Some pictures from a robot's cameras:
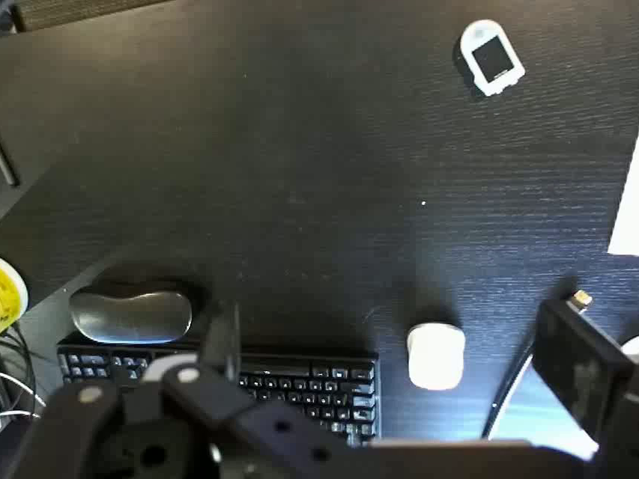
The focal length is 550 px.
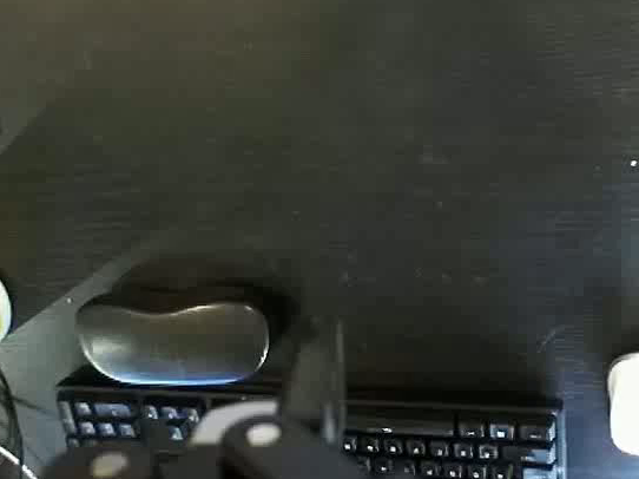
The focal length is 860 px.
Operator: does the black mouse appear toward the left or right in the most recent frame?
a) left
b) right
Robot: a)
